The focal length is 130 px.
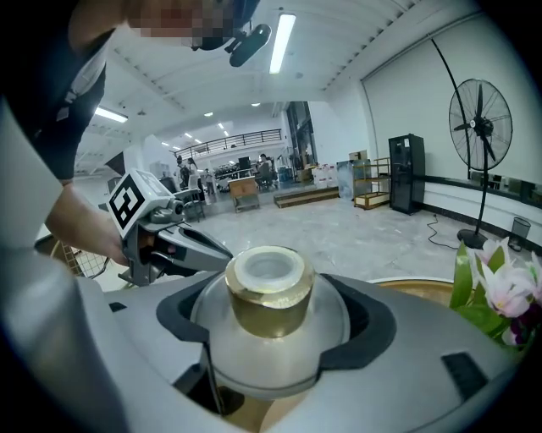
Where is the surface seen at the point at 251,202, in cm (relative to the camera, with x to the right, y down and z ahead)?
(-52.4, -23.7, 311.6)

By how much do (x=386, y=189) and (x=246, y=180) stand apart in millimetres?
2836

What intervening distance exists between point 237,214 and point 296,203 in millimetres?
1356

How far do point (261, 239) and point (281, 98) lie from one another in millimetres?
3530

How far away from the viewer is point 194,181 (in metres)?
3.387

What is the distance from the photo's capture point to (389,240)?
94.1 cm

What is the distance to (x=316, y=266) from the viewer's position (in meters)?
0.896

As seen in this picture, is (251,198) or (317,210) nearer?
(317,210)

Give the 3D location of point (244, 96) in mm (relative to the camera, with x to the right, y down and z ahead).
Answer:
(-698, -2870, 2512)

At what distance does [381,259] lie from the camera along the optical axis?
773 mm

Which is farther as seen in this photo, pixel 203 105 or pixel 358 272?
pixel 203 105

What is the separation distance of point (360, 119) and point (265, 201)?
9.689 feet

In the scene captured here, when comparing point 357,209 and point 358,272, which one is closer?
point 358,272

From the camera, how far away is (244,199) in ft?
10.085

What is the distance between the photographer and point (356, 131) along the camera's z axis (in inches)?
90.42

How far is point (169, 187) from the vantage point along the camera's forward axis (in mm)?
3168

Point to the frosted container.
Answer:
(269, 326)

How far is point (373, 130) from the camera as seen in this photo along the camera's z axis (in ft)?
6.474
